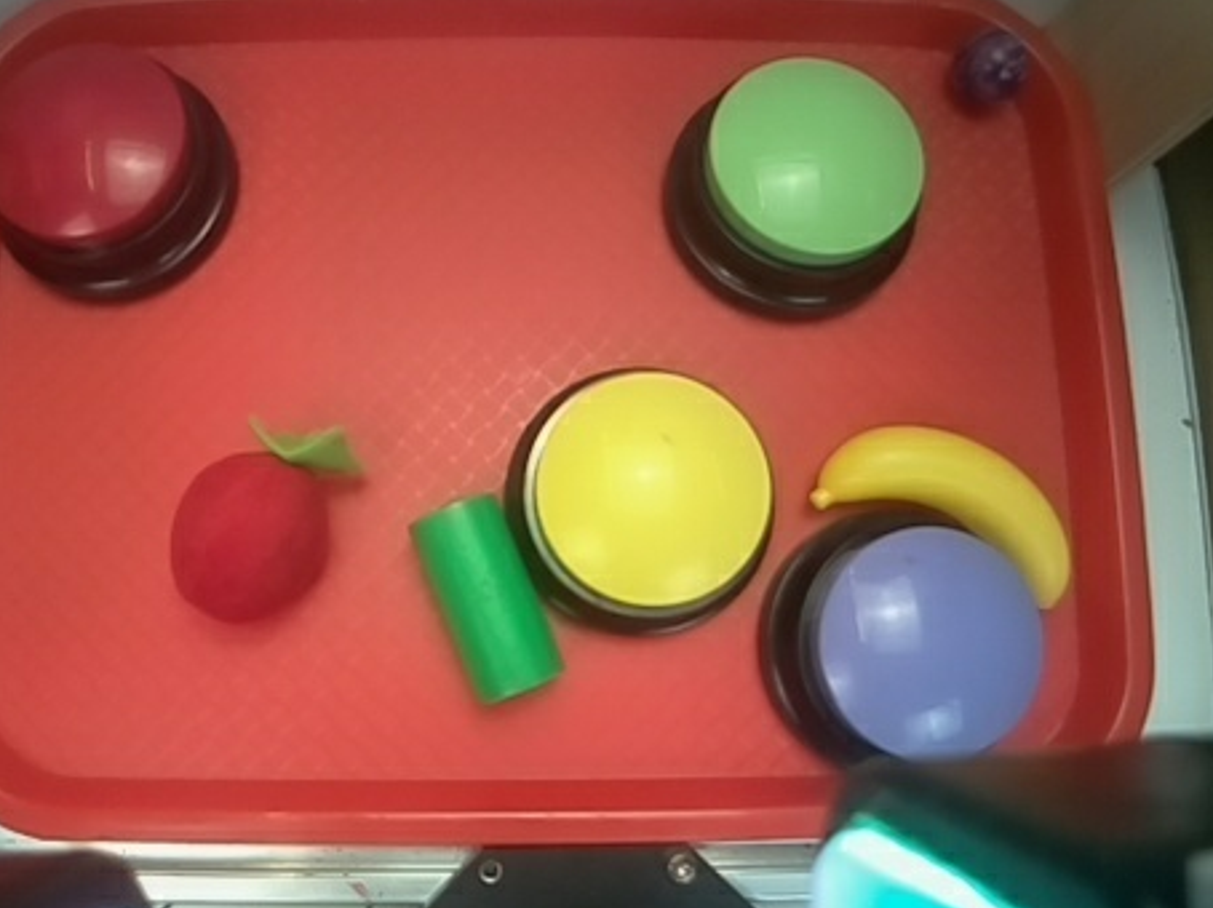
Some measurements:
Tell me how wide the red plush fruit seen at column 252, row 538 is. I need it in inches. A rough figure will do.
2 in
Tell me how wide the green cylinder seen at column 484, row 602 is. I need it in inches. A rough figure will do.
1 in
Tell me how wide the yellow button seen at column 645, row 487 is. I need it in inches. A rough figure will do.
3 in
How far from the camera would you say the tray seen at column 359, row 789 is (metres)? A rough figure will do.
0.28 m
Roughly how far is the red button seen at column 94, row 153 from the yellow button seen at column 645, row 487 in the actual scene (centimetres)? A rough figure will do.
20 cm
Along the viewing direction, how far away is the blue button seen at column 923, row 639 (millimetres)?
252 mm
